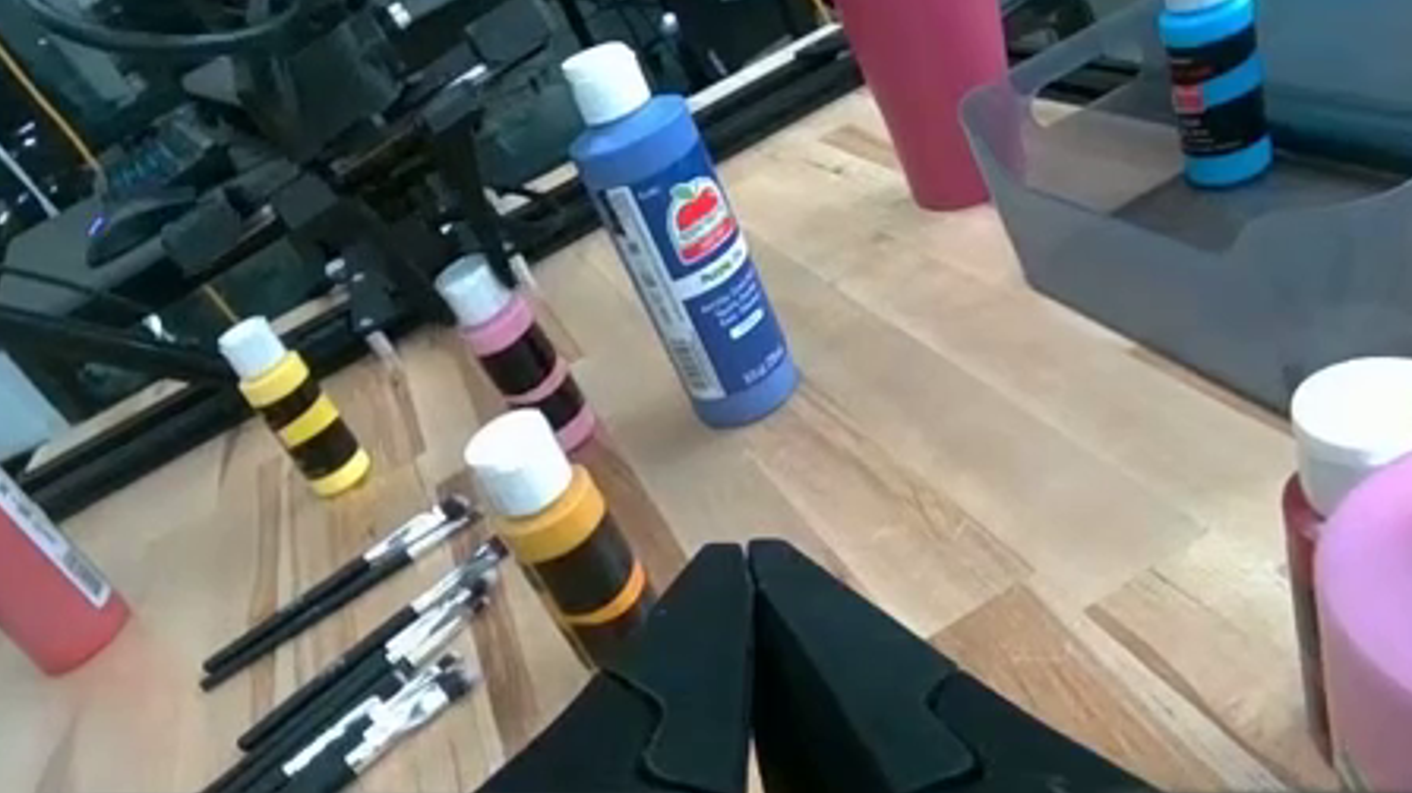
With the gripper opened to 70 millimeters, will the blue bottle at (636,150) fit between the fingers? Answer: yes
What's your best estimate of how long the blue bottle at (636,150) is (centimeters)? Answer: ~16.5 centimeters
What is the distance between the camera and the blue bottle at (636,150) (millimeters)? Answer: ~385 millimeters
